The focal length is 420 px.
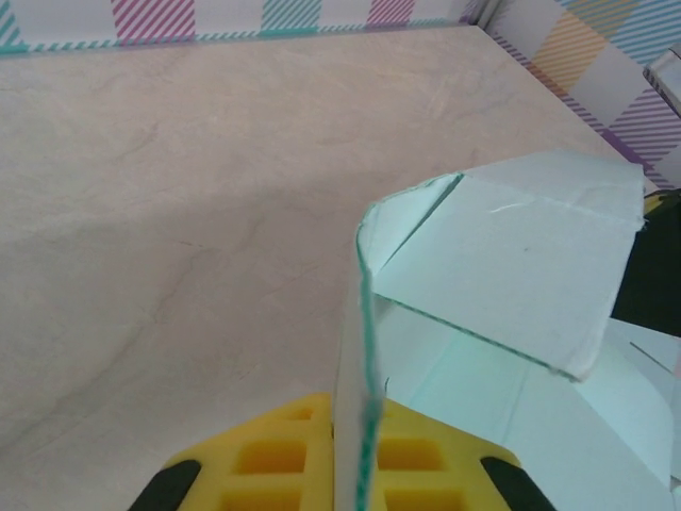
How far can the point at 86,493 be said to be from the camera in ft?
0.737

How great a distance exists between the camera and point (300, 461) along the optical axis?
7.0cm

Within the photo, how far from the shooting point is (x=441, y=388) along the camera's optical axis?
0.926ft

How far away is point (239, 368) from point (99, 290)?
11.3cm

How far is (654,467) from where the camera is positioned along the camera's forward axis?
300 mm

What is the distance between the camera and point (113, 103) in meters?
0.391

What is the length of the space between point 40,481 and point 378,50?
577 mm

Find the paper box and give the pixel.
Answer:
(511, 256)

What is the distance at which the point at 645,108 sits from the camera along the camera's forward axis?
0.598 m

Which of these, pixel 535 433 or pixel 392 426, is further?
pixel 535 433

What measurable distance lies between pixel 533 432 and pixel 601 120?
566mm

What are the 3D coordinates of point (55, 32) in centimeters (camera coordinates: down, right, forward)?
(-23.0, -28.5, 42.3)

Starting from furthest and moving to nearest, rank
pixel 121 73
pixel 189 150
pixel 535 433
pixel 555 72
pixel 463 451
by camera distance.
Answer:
1. pixel 555 72
2. pixel 121 73
3. pixel 189 150
4. pixel 535 433
5. pixel 463 451

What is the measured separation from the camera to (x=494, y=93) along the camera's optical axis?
1.923 ft

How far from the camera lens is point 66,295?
0.281 m

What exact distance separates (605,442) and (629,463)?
0.020 metres

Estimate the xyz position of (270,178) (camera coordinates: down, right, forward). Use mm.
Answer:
(-73, -59, 388)

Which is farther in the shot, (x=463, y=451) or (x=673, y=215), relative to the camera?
(x=673, y=215)
